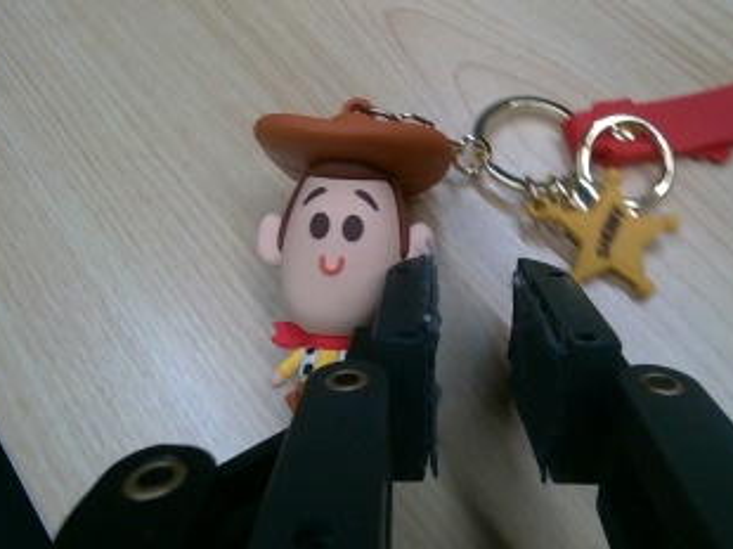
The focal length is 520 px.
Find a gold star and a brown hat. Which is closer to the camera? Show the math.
Gold star: at (611, 235), depth: about 11.6 cm
Brown hat: at (403, 147), depth: about 8.7 cm
Comparison: 8.7 < 11.6
Closer to the camera: brown hat
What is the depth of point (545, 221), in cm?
12.1
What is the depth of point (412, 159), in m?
0.091
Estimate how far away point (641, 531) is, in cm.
6.1
